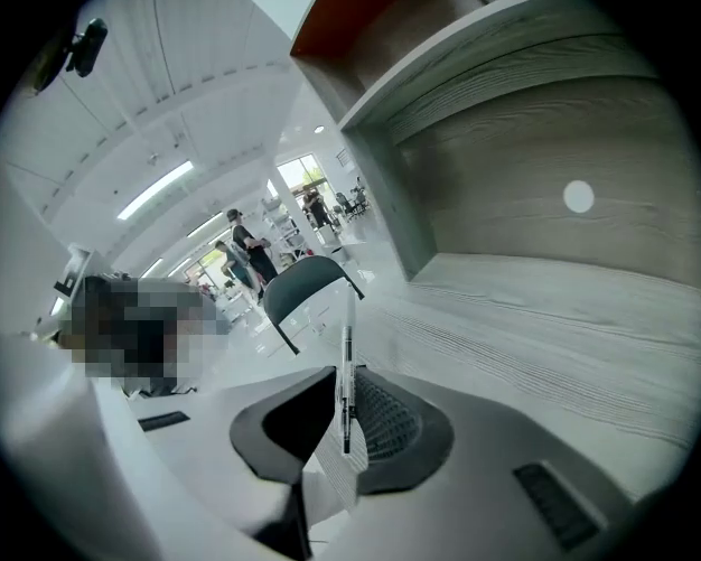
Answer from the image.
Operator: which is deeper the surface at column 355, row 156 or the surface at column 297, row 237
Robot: the surface at column 297, row 237
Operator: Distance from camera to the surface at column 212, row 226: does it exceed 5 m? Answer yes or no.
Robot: no
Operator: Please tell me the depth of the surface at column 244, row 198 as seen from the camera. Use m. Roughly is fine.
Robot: 3.4 m
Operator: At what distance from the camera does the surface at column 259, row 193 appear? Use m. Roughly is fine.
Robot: 3.5 m
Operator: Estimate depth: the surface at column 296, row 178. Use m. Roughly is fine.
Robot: 3.7 m
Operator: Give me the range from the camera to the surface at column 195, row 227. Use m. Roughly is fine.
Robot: 3.0 m
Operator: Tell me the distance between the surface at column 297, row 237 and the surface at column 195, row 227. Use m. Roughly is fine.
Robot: 2.5 m
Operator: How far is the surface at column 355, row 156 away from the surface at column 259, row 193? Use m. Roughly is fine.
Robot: 4.4 m
